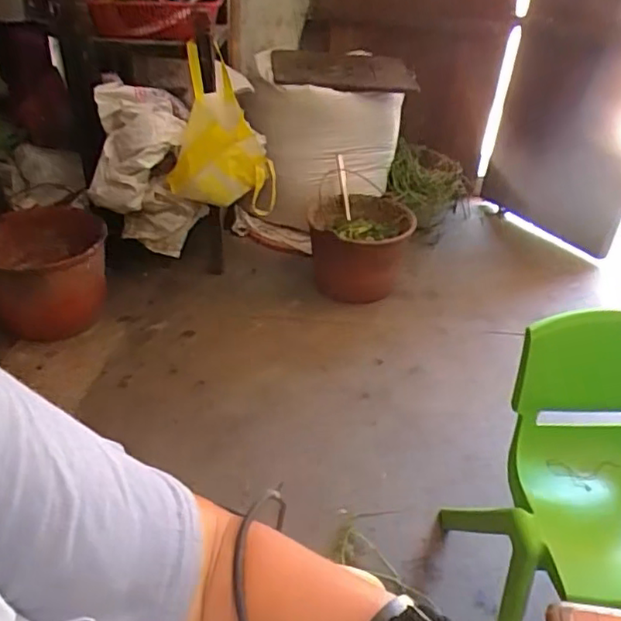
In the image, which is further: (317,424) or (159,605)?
(317,424)

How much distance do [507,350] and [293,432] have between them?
671 mm

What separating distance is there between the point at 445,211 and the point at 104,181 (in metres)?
1.38

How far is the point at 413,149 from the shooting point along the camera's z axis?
2099mm

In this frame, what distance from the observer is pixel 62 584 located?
0.820 feet

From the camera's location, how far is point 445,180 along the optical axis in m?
2.25

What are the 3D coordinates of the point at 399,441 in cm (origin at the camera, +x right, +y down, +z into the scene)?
(20.6, 30.5, 139.5)

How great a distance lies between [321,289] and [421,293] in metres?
0.31

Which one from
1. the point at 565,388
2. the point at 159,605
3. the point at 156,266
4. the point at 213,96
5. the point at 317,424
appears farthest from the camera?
the point at 156,266

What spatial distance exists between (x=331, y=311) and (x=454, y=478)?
2.116 feet

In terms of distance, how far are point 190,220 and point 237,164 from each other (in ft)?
0.79

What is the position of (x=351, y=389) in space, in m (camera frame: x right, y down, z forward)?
(0.104, 0.199, 1.507)

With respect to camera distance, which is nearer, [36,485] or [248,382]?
[36,485]

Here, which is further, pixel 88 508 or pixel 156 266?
pixel 156 266

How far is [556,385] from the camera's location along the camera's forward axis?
98.3cm

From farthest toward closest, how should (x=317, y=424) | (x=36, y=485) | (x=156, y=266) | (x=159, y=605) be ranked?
1. (x=156, y=266)
2. (x=317, y=424)
3. (x=159, y=605)
4. (x=36, y=485)

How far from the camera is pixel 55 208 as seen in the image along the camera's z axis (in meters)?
1.77

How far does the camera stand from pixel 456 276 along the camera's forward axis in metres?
1.91

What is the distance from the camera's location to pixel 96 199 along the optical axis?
5.664 ft

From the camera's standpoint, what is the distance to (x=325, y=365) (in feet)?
5.15

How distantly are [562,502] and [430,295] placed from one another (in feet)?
3.12

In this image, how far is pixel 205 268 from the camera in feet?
6.22

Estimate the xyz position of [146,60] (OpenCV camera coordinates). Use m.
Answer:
(-0.466, -0.712, 1.707)
